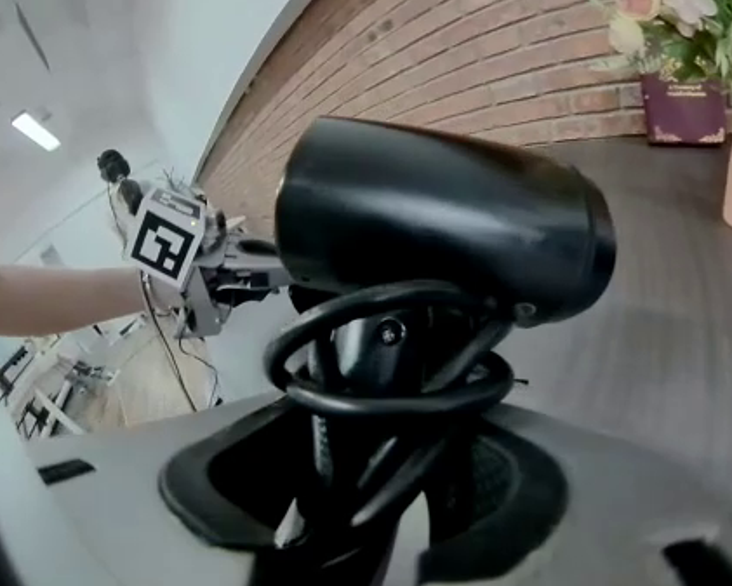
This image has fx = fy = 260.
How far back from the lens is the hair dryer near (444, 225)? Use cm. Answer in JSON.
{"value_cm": 7.3}
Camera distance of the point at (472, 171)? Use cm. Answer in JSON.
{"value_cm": 7.1}
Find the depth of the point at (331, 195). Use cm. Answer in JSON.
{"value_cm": 7.7}
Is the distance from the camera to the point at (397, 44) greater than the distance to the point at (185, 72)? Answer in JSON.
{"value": false}
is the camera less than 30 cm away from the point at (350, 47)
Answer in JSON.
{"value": false}
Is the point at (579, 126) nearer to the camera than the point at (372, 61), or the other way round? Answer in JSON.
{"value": "point at (579, 126)"}
